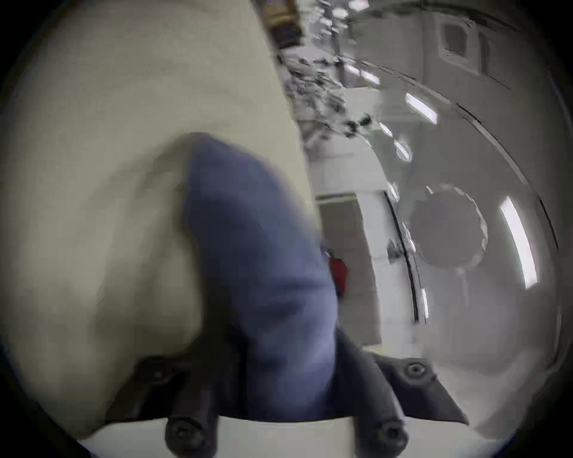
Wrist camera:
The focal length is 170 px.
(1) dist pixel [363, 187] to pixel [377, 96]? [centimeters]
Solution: ~419.5 centimeters.
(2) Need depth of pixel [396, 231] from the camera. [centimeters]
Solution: ~656.9 centimeters.
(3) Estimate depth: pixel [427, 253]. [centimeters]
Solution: ~118.6 centimeters.
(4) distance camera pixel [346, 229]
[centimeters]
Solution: ~122.4 centimeters.
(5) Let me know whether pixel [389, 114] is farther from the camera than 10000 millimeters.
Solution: No.
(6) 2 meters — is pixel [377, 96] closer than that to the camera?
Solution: No.
